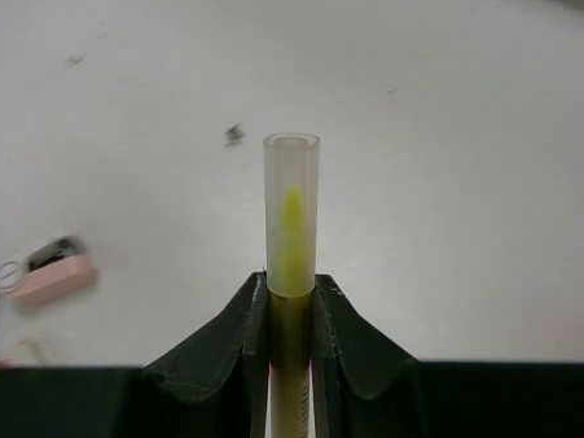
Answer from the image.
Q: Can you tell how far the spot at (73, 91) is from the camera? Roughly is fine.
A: 47 cm
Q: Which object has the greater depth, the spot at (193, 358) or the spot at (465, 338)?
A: the spot at (465, 338)
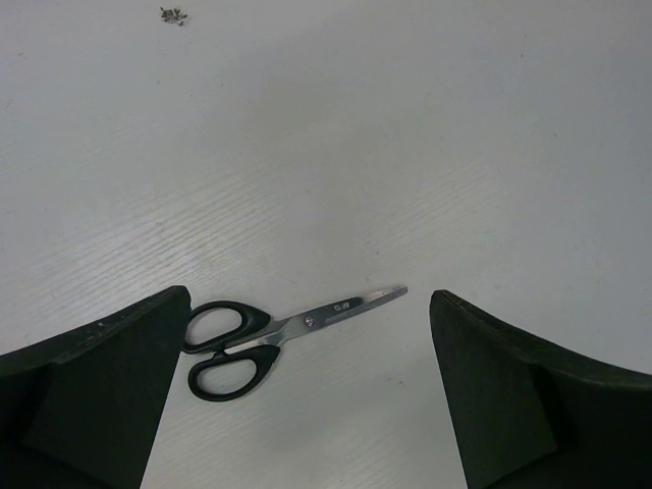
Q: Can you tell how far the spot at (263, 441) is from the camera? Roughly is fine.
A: 26 cm
